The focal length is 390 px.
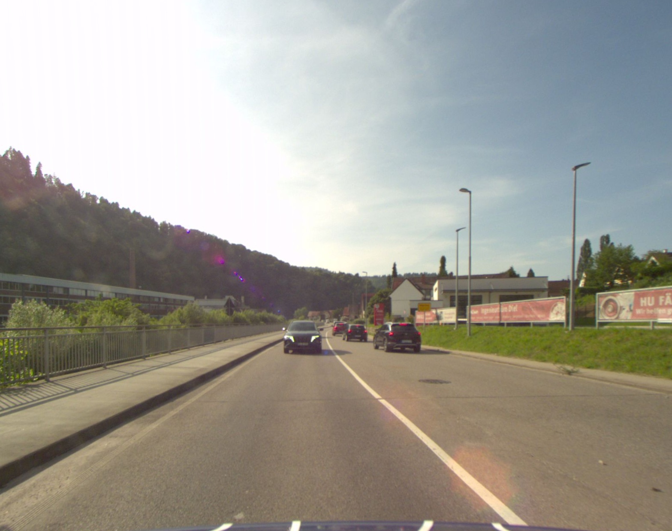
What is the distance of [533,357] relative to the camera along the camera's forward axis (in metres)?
10.6

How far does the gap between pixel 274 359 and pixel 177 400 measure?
8.90 meters

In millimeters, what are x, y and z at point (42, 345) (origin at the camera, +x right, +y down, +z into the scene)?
(-6505, 1737, 7826)

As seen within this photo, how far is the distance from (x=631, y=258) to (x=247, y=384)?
301 ft

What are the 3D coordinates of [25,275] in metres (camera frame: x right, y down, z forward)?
(-56.42, 1.62, 65.66)

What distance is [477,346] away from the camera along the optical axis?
13458 millimetres

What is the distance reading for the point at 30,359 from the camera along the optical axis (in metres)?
7.46

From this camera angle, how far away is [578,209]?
610 inches

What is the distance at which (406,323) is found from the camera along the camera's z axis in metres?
18.5

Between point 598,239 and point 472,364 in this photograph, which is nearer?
point 472,364

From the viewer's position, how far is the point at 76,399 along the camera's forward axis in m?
6.56

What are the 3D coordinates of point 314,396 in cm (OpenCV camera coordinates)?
(-50, 289, 827)

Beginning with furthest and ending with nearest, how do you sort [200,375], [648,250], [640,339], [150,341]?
[648,250]
[150,341]
[640,339]
[200,375]

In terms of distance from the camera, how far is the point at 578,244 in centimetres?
1540

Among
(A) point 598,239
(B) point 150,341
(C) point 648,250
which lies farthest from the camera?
(A) point 598,239

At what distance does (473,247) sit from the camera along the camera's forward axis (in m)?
21.8

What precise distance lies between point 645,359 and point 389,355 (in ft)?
19.1

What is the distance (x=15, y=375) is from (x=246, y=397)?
467 centimetres

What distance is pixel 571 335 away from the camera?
43.6ft

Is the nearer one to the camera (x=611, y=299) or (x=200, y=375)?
(x=200, y=375)

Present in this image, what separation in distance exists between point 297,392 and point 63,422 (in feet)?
16.1

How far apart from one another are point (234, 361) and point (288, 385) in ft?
16.0

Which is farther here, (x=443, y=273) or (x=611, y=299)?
(x=443, y=273)
